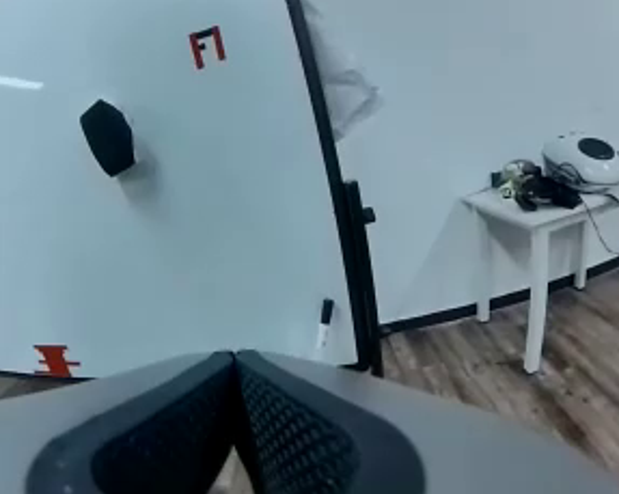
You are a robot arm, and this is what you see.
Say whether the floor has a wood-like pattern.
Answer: Yes, the floor has a wood-like pattern.
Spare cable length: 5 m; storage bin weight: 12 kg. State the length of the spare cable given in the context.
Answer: 5 m
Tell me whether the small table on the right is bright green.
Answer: No, the small table is white.
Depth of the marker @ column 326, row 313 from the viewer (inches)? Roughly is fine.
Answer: 21 in
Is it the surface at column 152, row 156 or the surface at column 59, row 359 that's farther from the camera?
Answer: The surface at column 59, row 359
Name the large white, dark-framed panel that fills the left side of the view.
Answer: It is a whiteboard.
